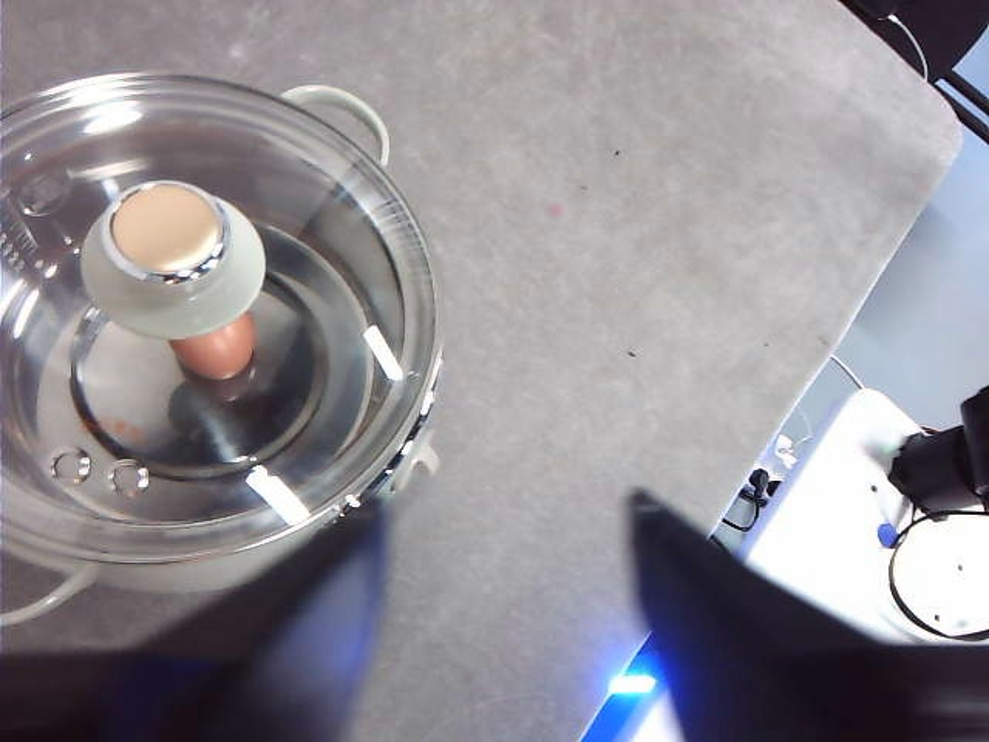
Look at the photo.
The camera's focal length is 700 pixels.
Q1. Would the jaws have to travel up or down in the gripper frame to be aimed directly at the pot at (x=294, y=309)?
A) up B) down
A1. B

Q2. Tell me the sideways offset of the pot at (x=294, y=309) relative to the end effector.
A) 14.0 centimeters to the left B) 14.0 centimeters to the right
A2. A

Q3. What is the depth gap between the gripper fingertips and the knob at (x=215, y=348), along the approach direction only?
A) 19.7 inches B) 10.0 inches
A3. B

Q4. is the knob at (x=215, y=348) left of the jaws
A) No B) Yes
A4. B

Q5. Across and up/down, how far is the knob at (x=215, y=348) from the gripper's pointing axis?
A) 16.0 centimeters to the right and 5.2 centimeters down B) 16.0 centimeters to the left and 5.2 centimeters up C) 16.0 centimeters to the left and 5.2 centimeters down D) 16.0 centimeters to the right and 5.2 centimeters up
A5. C

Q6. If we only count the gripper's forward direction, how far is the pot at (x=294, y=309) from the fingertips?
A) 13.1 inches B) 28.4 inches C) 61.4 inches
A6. A

